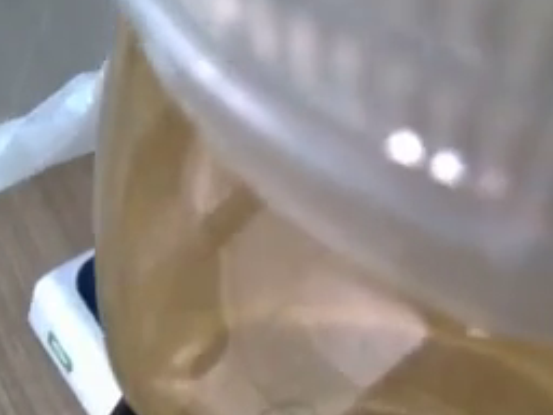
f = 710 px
What distance is the spot at (x=31, y=247) from the camera at in cm?
Answer:
34.1
the depth at the spot at (x=57, y=189) in cm?
Answer:
35.5
From this vantage point, how far off is the spot at (x=81, y=186) in cm?
Answer:
35.7
